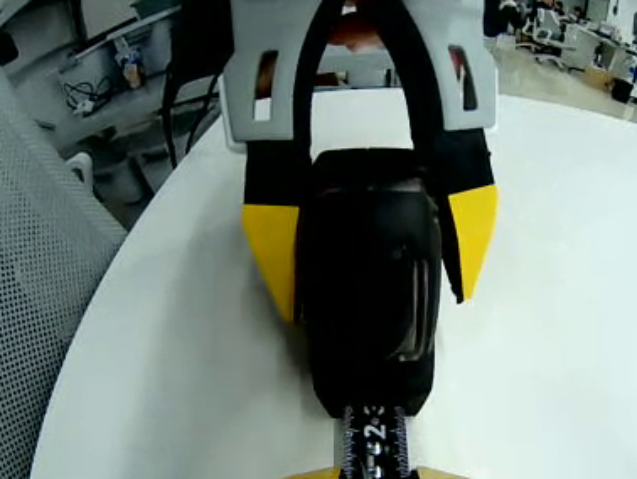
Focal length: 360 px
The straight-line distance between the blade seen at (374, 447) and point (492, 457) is 49 mm.
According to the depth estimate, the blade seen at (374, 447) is 109 mm from the camera.
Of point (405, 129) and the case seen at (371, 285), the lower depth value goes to the case seen at (371, 285).
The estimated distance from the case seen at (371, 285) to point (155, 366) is 130 mm.
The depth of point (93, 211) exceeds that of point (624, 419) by 150 mm.
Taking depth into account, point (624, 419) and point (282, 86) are 200 mm apart.
